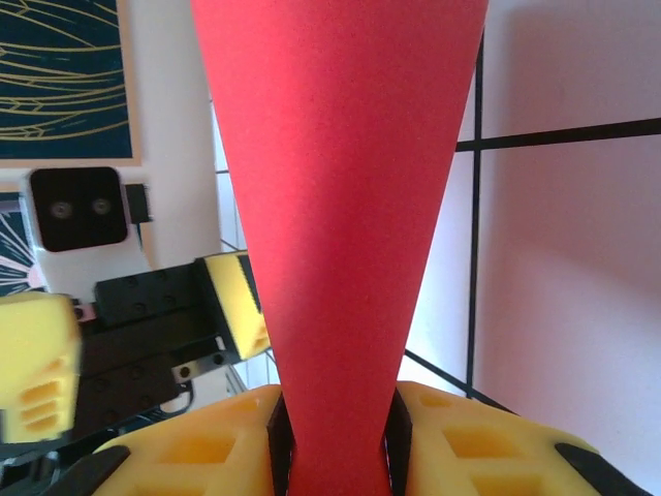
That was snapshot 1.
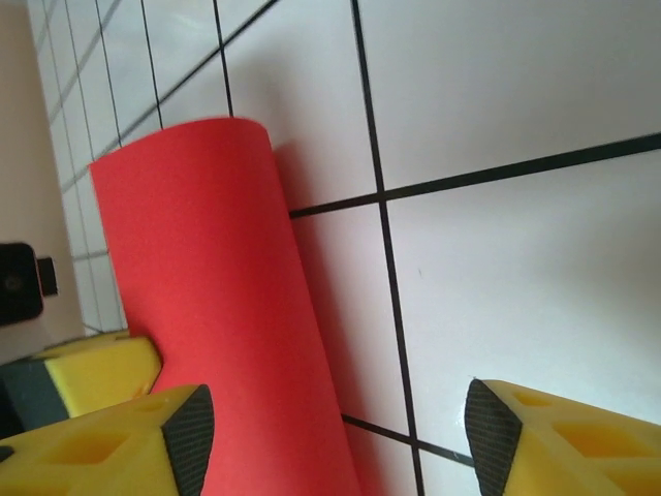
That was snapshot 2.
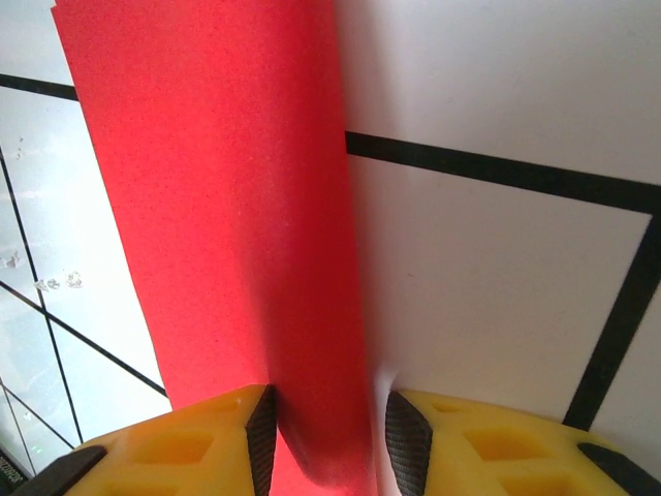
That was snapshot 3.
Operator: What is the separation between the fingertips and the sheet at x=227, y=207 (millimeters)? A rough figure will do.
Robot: The distance separating the sheet at x=227, y=207 from the fingertips is 50 mm.
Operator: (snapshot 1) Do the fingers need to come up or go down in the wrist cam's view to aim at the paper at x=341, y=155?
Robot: In my own camera frame, to point at the paper at x=341, y=155 I have to go up.
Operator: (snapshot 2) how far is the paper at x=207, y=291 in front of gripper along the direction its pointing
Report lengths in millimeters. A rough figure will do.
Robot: The forward distance from the fingertips along the gripper's pointing direction to the paper at x=207, y=291 is 69 mm.
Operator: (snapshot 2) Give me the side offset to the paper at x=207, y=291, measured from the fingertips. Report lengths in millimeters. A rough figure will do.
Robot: The left-right offset of the paper at x=207, y=291 with respect to the end effector is 51 mm left.
